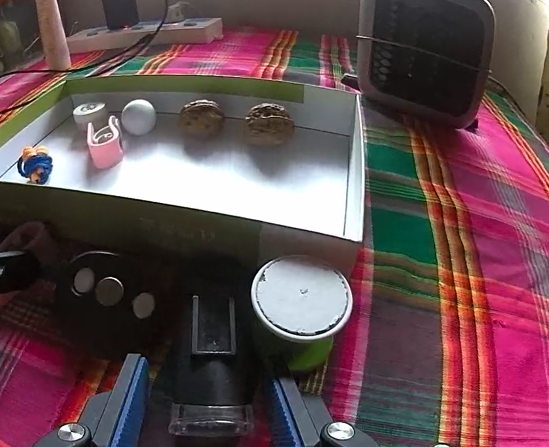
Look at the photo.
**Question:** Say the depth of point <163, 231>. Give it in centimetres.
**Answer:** 14.0 cm

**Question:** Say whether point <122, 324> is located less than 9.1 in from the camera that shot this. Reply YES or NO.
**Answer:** YES

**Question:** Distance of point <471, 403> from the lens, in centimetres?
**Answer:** 11.7 cm

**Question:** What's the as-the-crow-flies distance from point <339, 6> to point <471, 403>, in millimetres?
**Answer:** 596 mm

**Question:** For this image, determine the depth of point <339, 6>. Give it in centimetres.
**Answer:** 51.9 cm

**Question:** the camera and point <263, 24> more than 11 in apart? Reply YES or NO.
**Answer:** YES

